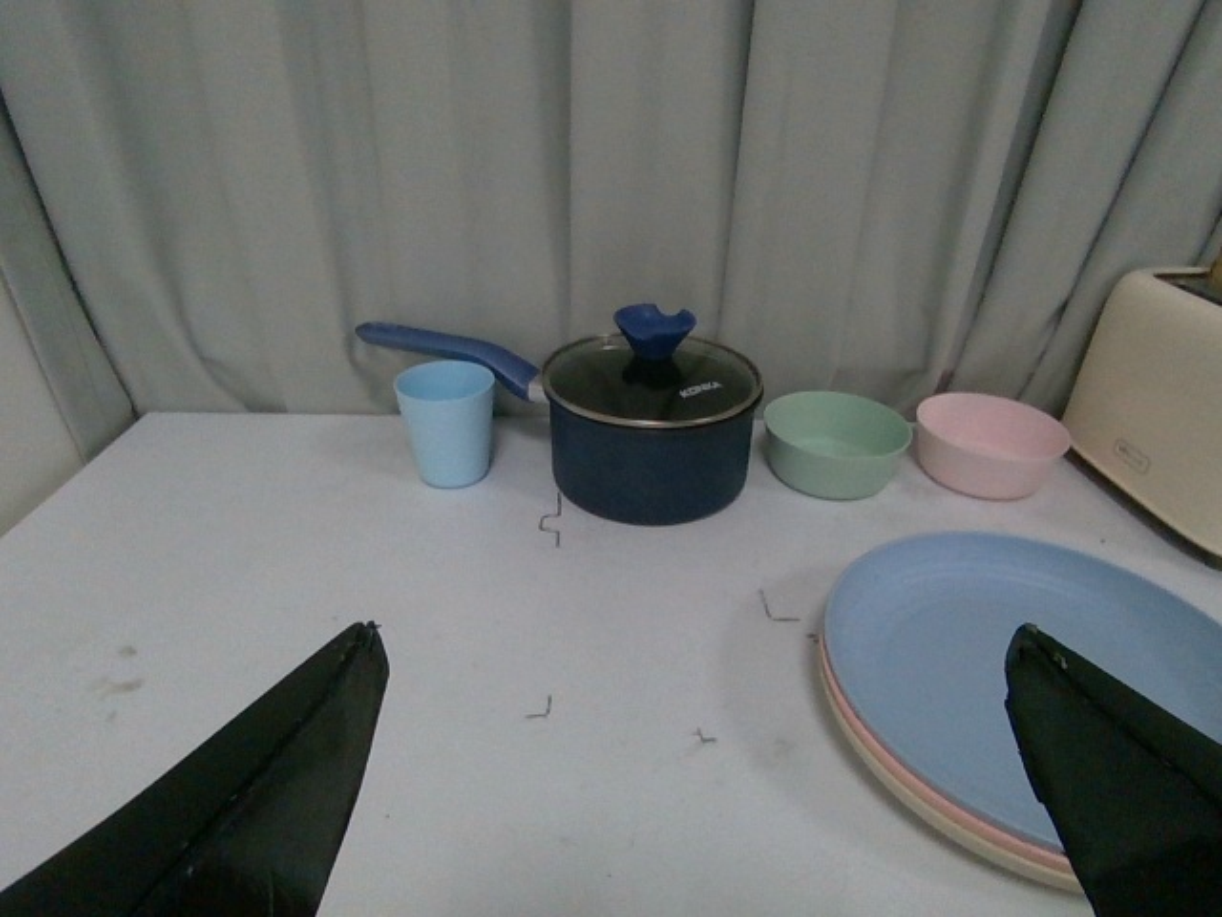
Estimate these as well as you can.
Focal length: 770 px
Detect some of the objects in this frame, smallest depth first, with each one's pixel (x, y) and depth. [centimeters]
1. blue plate: [919, 631], 46.1 cm
2. dark blue saucepan: [652, 423], 51.7 cm
3. light blue cup: [445, 407], 56.6 cm
4. glass pot lid: [604, 379], 56.6 cm
5. cream toaster: [1142, 411], 58.9 cm
6. gray curtain: [898, 203], 60.3 cm
7. gray curtain: [84, 386], 64.1 cm
8. green bowl: [841, 446], 67.2 cm
9. pink bowl: [984, 446], 67.9 cm

